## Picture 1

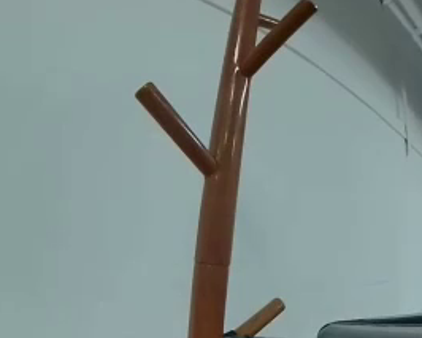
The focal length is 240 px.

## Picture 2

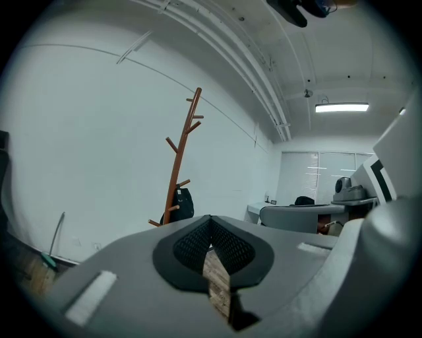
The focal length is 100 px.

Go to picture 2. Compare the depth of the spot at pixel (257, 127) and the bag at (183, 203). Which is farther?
the spot at pixel (257, 127)

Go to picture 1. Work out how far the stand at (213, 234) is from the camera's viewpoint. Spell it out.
twenty centimetres

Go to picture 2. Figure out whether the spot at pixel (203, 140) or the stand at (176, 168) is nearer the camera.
the stand at (176, 168)

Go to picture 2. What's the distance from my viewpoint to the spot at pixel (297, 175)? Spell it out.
two hundred twenty-four centimetres

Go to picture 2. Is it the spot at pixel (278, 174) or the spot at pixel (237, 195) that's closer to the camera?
the spot at pixel (237, 195)

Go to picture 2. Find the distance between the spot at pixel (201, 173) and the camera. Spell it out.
one hundred thirteen centimetres

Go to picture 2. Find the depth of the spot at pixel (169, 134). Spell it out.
eighty-six centimetres

